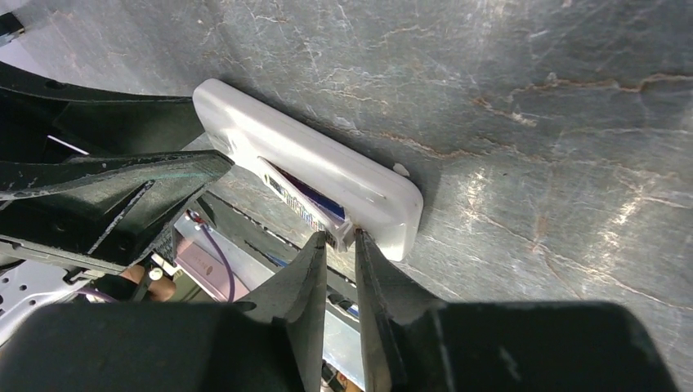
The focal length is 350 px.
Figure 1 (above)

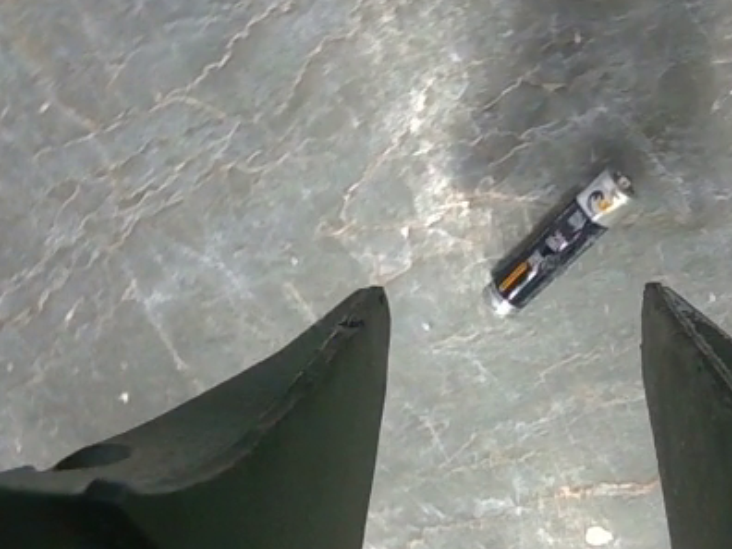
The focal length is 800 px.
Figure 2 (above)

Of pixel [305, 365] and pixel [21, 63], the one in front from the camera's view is pixel [305, 365].
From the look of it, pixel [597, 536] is 21.7 cm from the camera.
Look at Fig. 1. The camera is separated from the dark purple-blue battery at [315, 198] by 15.3 cm.
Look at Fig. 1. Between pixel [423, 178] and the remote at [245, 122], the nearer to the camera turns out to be pixel [423, 178].
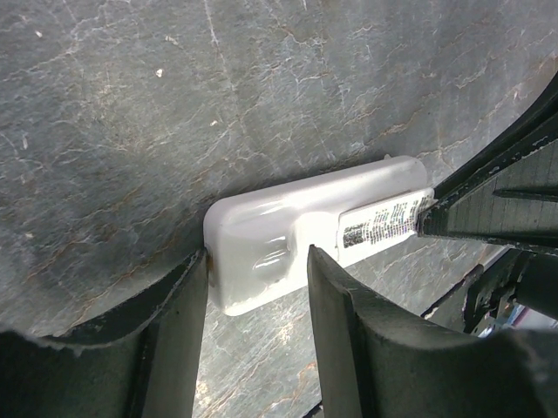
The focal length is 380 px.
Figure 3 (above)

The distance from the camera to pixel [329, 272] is 11.4 cm.
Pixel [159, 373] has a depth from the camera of 7.0 cm.
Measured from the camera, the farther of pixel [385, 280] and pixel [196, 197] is pixel [385, 280].
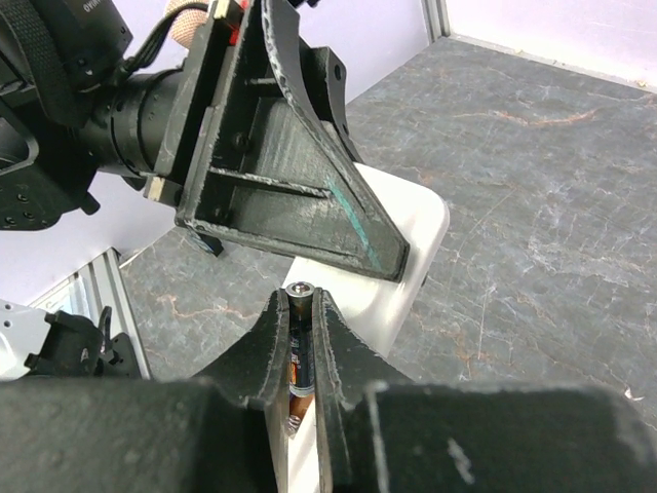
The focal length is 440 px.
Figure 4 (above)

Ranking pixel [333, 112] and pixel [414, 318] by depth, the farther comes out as pixel [414, 318].
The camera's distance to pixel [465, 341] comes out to 44.1 cm.
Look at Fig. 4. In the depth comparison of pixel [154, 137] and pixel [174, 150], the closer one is pixel [174, 150].
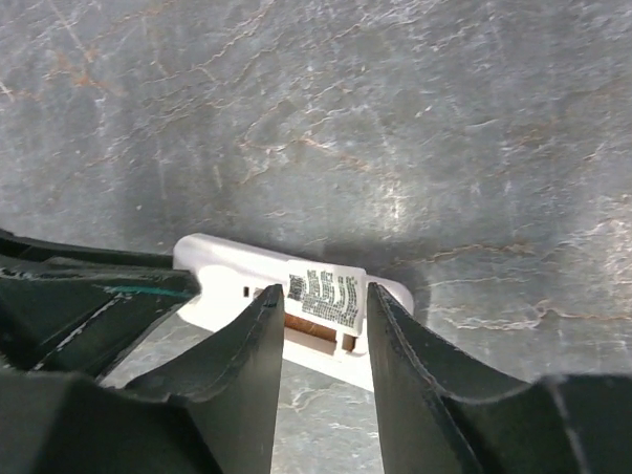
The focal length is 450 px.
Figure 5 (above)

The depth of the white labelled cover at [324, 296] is 18.1 cm.
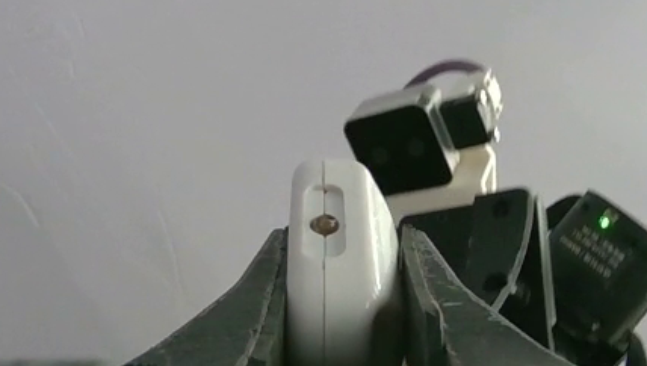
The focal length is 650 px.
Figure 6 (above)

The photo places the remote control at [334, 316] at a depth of 10.2 cm.
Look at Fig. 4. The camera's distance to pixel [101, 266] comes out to 72.9 cm.
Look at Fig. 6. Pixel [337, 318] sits 10.2 cm from the camera.
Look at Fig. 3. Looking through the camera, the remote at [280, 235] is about 14.8 cm away.
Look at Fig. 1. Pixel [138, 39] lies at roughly 21.8 cm from the camera.
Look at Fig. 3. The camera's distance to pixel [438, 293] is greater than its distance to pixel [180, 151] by 18.7 cm.
